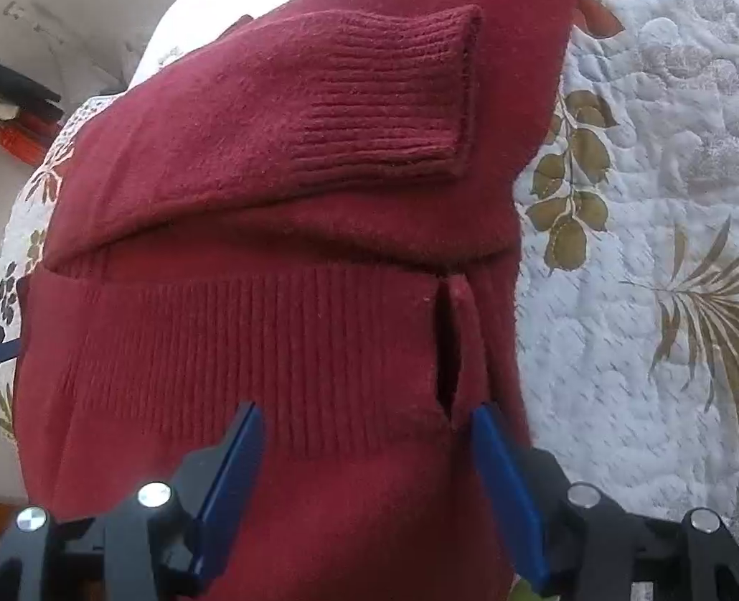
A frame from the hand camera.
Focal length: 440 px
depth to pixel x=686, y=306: 16.0 centimetres
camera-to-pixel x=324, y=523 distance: 13.1 centimetres
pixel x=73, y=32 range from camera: 195.5 centimetres
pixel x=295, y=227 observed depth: 16.2 centimetres
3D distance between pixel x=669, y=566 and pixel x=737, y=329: 14.1 centimetres
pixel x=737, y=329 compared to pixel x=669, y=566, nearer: pixel x=669, y=566
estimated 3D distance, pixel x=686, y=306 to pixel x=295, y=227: 17.2 centimetres
